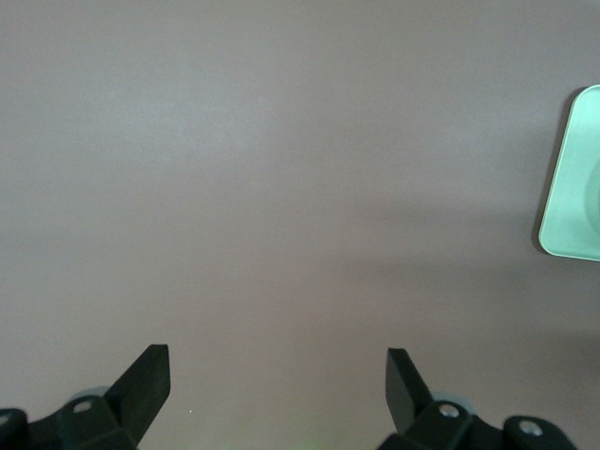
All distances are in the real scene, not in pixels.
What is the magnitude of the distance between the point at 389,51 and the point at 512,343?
0.530m

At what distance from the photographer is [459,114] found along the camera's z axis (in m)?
0.572

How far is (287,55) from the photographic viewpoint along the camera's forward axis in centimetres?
56.2

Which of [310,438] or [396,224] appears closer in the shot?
[396,224]

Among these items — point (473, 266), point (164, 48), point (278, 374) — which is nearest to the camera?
point (164, 48)

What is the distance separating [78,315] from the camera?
2.096 ft

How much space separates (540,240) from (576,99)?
0.727 feet

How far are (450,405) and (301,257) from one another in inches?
20.06

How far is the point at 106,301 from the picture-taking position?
0.633 metres

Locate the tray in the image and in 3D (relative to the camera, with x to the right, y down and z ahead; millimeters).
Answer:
(576,187), at (442, -59, 582)

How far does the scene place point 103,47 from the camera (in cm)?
56.5

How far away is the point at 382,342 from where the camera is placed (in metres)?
0.636

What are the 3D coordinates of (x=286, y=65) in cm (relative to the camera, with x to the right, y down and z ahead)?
(-2.0, -24.4, 56.4)

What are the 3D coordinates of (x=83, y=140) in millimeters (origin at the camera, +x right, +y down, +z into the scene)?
(-347, -135, 589)

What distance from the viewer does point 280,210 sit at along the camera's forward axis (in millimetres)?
601

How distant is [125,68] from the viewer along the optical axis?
0.569 meters

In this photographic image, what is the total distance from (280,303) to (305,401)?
0.194 meters

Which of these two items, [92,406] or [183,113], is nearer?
[92,406]
